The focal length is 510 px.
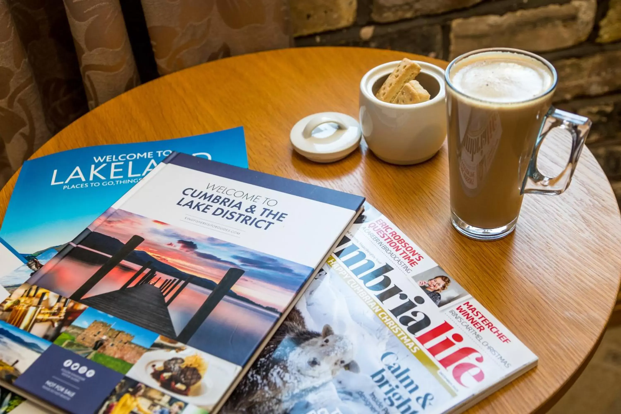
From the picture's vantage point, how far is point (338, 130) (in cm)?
66

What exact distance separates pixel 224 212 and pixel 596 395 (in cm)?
98

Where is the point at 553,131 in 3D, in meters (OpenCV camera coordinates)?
(0.31, -0.10, 0.65)

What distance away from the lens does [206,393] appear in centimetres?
38

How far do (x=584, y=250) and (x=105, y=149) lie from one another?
1.92 feet

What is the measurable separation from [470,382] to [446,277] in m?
0.12

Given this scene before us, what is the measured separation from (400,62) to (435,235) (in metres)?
0.21

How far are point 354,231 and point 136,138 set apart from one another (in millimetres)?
355

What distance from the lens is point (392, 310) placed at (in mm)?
454

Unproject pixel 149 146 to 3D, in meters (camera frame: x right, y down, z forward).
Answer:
(-0.22, -0.08, 0.68)

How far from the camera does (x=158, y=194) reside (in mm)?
564

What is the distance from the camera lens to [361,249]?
51cm

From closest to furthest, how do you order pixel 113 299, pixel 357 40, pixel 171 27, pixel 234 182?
pixel 113 299
pixel 234 182
pixel 171 27
pixel 357 40

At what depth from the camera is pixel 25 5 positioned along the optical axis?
0.87 meters

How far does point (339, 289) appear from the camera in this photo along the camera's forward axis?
48 centimetres

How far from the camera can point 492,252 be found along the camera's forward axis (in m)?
0.52

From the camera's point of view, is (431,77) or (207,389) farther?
(431,77)

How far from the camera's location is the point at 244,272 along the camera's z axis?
0.47 m

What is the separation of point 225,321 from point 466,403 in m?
0.20

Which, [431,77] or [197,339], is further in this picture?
[431,77]

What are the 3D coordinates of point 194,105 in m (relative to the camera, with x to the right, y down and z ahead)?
(-0.17, -0.15, 0.76)

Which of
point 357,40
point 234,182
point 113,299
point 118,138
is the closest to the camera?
point 113,299

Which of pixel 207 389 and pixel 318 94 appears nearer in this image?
pixel 207 389
